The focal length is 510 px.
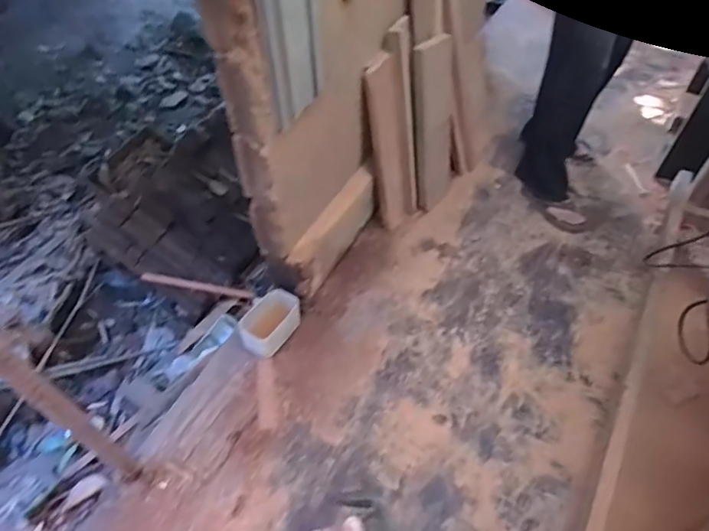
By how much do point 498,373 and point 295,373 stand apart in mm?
593

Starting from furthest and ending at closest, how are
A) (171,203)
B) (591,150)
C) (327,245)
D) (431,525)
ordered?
1. (591,150)
2. (171,203)
3. (327,245)
4. (431,525)

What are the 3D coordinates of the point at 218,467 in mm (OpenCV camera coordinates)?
(-354, 525, 1333)

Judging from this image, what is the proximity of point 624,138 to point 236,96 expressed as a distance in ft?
5.864

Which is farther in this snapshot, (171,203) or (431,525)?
(171,203)

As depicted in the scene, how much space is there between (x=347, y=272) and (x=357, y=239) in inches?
5.66

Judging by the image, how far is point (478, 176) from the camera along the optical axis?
6.507 ft

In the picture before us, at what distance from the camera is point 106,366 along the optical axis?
5.986 ft

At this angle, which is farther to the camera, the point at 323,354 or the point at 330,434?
the point at 323,354

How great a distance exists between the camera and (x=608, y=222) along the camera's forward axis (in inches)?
74.72

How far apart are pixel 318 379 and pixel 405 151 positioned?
793 millimetres

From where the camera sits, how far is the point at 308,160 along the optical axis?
4.474 feet

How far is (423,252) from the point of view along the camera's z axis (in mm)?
1782

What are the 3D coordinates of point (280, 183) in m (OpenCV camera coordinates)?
(-0.186, -0.207, 1.287)

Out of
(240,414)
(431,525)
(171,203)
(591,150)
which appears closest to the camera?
(431,525)

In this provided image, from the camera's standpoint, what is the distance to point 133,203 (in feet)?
5.997

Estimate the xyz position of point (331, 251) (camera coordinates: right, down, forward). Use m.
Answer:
(-0.073, -0.046, 1.658)

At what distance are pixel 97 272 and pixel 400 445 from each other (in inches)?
52.61

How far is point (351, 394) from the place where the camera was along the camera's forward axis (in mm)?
1463

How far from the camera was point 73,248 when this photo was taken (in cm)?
204.3

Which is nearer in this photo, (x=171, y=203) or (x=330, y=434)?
(x=330, y=434)

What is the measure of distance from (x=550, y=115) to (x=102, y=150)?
6.649 ft

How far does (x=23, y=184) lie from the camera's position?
2317mm
